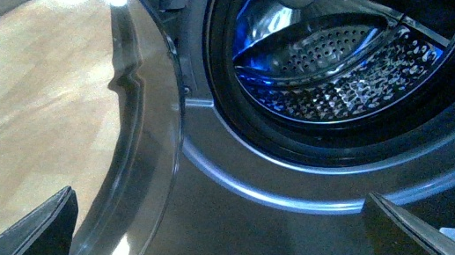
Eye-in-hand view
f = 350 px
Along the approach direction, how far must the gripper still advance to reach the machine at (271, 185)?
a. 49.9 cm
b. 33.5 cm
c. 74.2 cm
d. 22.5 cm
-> b
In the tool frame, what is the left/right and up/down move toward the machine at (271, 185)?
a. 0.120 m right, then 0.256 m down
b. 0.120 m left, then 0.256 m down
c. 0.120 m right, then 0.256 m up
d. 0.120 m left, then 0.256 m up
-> a
